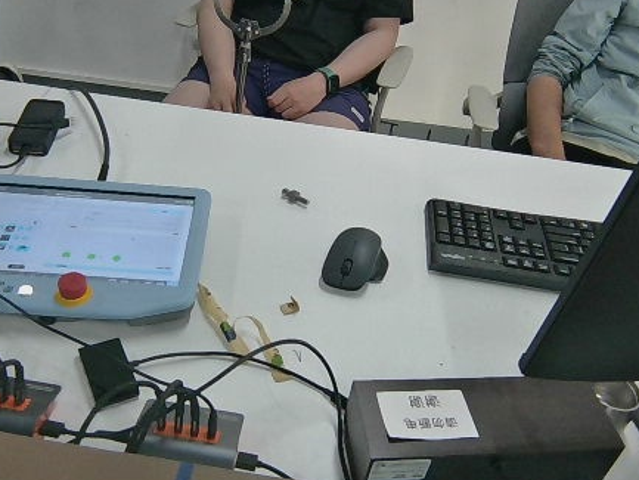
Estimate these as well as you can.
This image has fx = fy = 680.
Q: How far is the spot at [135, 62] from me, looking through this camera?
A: Roughly 238.7 cm.
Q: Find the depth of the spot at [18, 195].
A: Roughly 81.7 cm.
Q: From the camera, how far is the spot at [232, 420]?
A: About 62.2 cm from the camera.
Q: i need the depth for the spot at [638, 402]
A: Its depth is about 67.2 cm.
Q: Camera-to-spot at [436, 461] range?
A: The camera is 57.5 cm from the spot at [436, 461].
